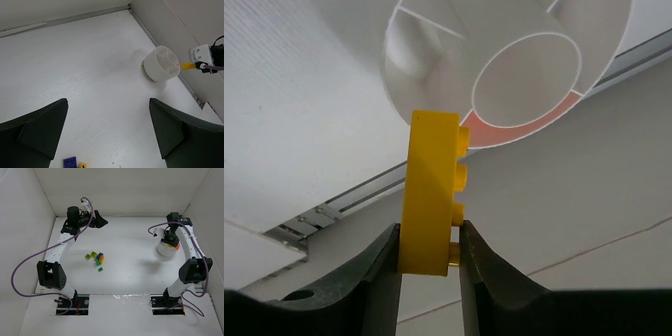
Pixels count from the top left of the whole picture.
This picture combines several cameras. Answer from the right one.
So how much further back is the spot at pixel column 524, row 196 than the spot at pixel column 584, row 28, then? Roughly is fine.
18 centimeters
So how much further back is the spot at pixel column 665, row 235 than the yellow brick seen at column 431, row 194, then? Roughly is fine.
21 centimeters
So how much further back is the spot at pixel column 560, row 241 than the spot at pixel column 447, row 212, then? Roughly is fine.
25 centimeters
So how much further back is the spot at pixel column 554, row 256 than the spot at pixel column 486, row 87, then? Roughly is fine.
15 centimeters
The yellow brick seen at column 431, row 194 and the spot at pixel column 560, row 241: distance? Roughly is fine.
29 centimeters
